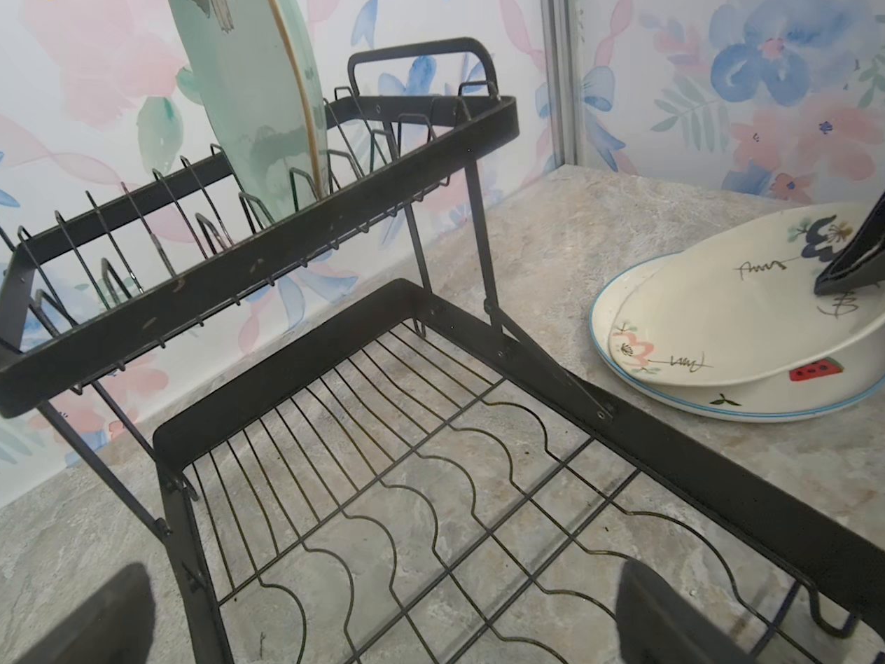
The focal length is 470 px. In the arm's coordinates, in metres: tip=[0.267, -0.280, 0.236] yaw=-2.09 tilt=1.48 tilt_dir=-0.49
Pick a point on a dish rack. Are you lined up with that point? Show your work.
Dish rack: pixel (416, 496)
Spot straight below the gripper: below the picture
Offset right in the picture: about -0.033 m
Offset up in the picture: about 0.191 m
Picture right, in the arm's axes = (cos(yaw), sin(yaw)) = (cos(-2.09), sin(-2.09)) = (-0.496, -0.868)
Picture up, in the arm's axes = (-sin(yaw), cos(yaw)) = (0.868, -0.496)
Move = offset right * picture right + offset up * picture up = -0.033 * (-0.496, -0.868) + 0.191 * (0.868, -0.496) = (0.182, -0.066) m
New position = tip + move = (0.267, -0.280) + (0.182, -0.066) = (0.449, -0.346) m
Distance to move = sqrt(0.182^2 + (-0.066)^2) = 0.194 m
Lined up (within 0.02 m)? 0.194 >= 0.02, so no
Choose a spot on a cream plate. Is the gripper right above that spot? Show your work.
Cream plate: pixel (728, 319)
Spot straight below the gripper: below the picture
Offset right in the picture: about 0.238 m
Offset up in the picture: about 0.261 m
Picture right, in the arm's axes = (cos(yaw), sin(yaw)) = (cos(-2.09), sin(-2.09)) = (-0.496, -0.868)
Picture up, in the arm's axes = (-sin(yaw), cos(yaw)) = (0.868, -0.496)
Move = offset right * picture right + offset up * picture up = 0.238 * (-0.496, -0.868) + 0.261 * (0.868, -0.496) = (0.108, -0.336) m
New position = tip + move = (0.267, -0.280) + (0.108, -0.336) = (0.375, -0.616) m
Distance to move = sqrt(0.108^2 + (-0.336)^2) = 0.353 m
Lined up (within 0.02 m)? 0.353 >= 0.02, so no
